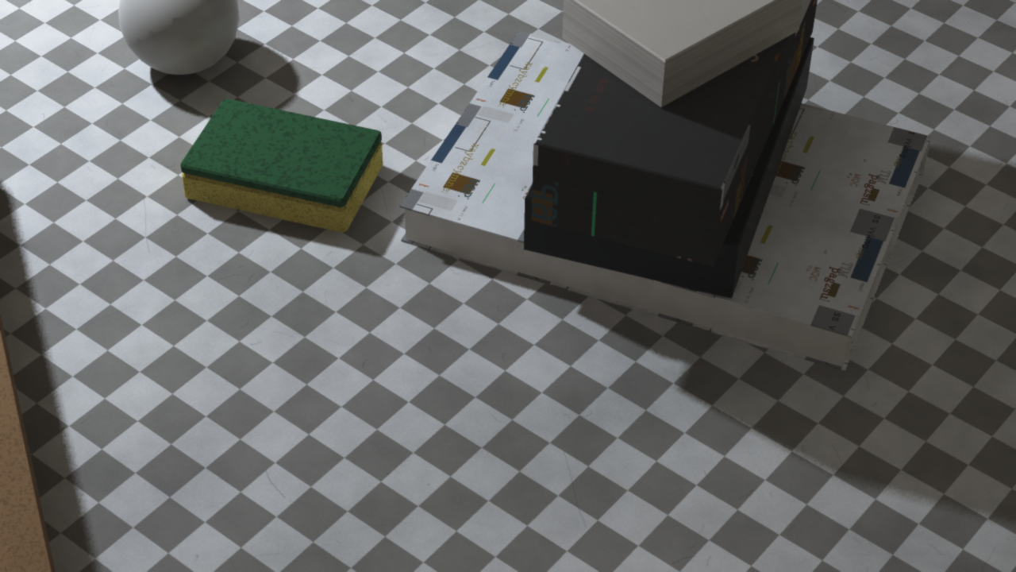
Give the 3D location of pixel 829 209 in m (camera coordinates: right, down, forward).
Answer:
(0.163, -0.039, 0.981)

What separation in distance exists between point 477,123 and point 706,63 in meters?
0.16

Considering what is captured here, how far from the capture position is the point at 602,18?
2.980 ft

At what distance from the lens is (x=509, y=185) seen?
992 mm

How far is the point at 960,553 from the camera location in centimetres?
85.5

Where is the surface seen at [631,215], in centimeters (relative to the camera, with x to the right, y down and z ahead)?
(5.7, -3.3, 89.4)

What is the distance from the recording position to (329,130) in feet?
3.35

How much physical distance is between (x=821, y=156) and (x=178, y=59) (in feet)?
1.16

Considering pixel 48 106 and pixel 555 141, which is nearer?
pixel 555 141

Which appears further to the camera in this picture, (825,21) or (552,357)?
(825,21)

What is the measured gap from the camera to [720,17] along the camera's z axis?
35.80 inches

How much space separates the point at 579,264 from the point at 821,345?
0.13 meters

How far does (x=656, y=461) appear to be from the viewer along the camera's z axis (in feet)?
2.92

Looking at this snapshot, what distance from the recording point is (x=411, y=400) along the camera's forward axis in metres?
0.92

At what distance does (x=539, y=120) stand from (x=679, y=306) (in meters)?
0.14

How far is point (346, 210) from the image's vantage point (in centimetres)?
99.1

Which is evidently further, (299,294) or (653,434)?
(299,294)

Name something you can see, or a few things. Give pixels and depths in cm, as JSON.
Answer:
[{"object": "sponge", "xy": [282, 164], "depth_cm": 100.2}]
